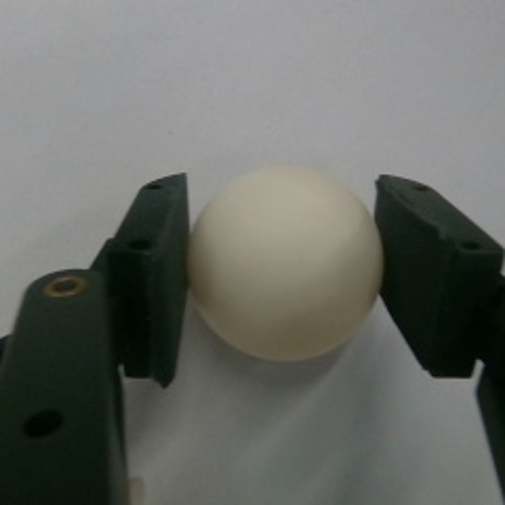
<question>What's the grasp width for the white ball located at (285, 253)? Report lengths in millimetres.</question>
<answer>about 38 mm</answer>
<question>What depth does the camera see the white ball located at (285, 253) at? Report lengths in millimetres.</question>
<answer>about 84 mm</answer>
